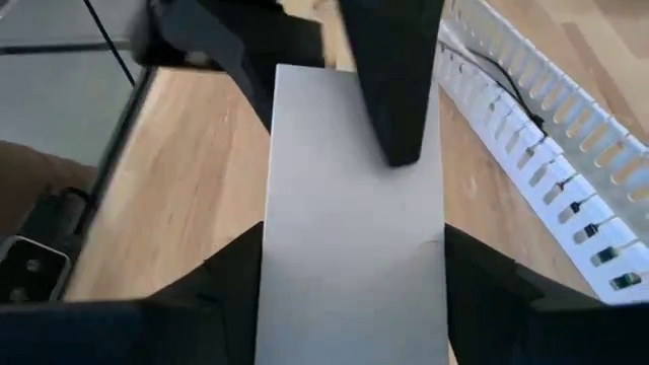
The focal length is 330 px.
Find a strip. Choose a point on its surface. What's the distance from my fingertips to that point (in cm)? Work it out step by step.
Where the fingertips would meet: at (357, 238), depth ≈ 10.9 cm
Strip: at (349, 212), depth ≈ 8.8 cm
Forward = object depth − fingertip depth = 8.8 − 10.9 = -2.1 cm
Right of the fingertips ≈ -0.4 cm
Down from the fingertips ≈ -1.1 cm
Distance = √(forward² + right² + down²) = √((-2.1)² + (-0.4)² + (-1.1)²) = 2.4 cm
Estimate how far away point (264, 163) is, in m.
0.262
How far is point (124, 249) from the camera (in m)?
0.234
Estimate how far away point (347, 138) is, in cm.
9.3
